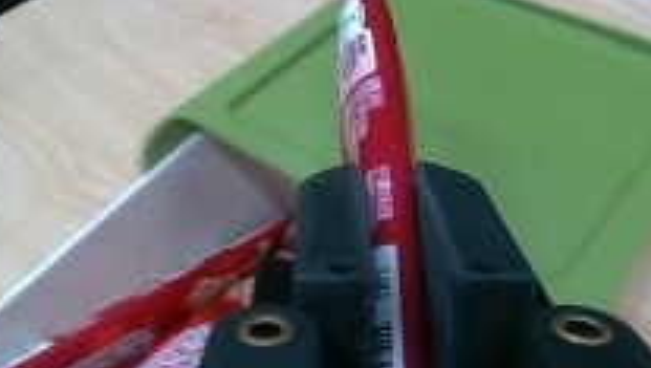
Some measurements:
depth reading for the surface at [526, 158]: 20.0 cm
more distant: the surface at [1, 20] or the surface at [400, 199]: The surface at [1, 20]
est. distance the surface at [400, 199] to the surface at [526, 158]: 10.5 cm
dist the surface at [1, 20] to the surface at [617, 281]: 48.6 cm
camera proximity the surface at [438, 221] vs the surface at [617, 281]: The surface at [438, 221]
